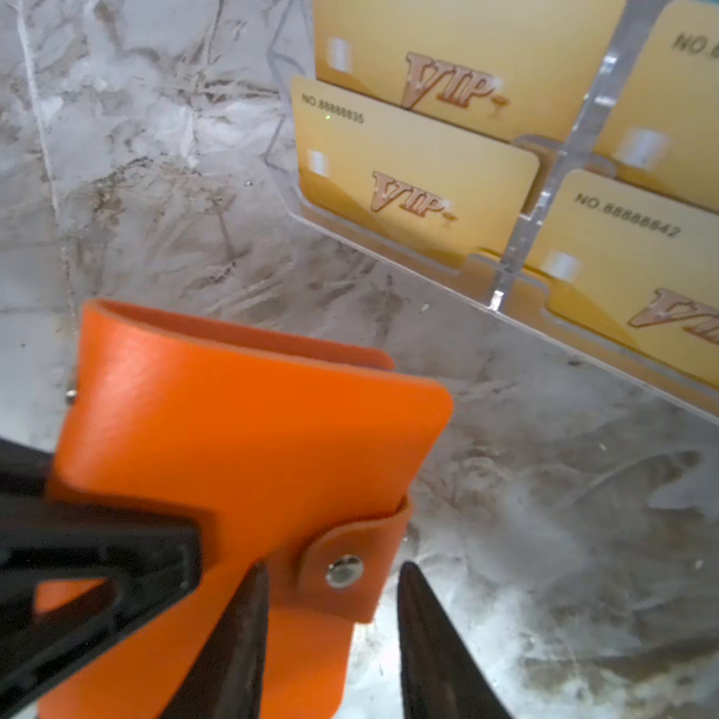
Relative to the gold credit card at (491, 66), tell me if the orange cover at (263, 432) is right or left in the image.
[A] left
[B] right
A
Which vertical direction in the frame gets the orange cover at (263, 432) over to the gold credit card?
[A] up
[B] down
A
